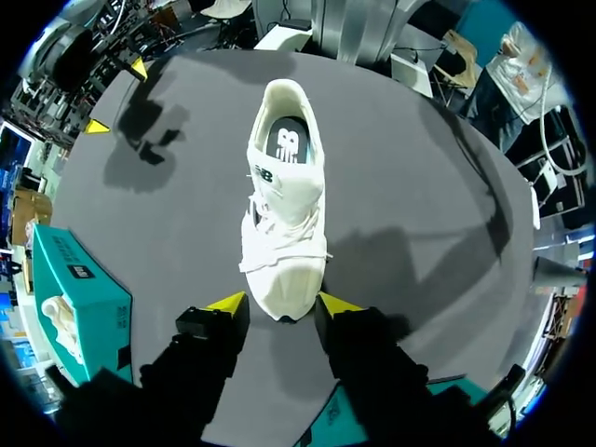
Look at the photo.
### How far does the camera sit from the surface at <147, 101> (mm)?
333 mm

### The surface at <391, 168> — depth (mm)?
287 mm

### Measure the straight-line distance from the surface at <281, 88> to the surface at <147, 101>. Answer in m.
0.42 m

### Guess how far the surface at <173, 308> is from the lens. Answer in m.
0.26 m

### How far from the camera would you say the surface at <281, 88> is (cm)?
19 cm

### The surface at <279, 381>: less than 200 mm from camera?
No

